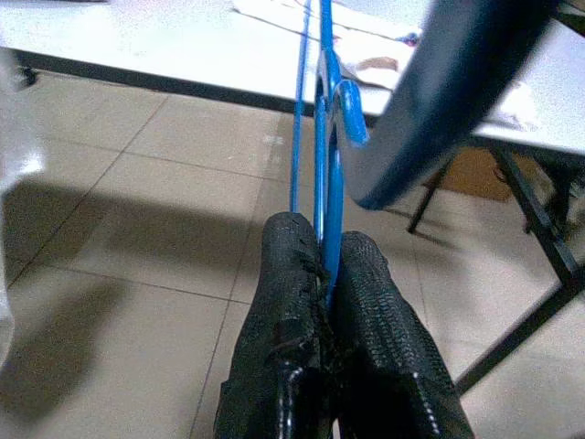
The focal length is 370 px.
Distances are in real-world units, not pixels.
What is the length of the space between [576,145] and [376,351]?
406 mm

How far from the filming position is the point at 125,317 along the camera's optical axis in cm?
89.5

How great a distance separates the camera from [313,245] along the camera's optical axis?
0.260 feet

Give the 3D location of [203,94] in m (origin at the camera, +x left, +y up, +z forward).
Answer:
(0.087, 0.119, 0.356)

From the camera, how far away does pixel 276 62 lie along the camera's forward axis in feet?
1.326

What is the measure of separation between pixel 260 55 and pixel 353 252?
0.389 m

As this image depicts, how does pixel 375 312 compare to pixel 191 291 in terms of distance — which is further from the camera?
pixel 191 291

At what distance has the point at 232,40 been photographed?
440 mm

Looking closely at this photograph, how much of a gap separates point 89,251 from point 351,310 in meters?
1.123

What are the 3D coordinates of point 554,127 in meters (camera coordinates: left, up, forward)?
(-0.272, 0.093, 0.377)

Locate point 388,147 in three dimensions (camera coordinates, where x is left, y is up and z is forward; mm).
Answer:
(-14, 10, 54)

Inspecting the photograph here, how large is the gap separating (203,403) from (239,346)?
2.748ft

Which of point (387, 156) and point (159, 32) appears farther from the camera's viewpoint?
point (159, 32)

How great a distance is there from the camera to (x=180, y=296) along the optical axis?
3.132ft

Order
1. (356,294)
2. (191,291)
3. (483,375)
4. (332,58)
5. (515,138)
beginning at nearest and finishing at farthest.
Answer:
(356,294), (332,58), (515,138), (483,375), (191,291)

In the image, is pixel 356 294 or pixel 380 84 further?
pixel 380 84

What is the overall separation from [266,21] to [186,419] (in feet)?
2.514

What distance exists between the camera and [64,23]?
41.8 centimetres

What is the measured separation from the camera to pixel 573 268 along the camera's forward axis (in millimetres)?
567

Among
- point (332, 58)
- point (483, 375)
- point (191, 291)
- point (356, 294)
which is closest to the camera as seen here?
point (356, 294)

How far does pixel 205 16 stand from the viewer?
1.618 feet

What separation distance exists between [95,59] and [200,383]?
696 millimetres

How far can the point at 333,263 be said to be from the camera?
0.077 metres
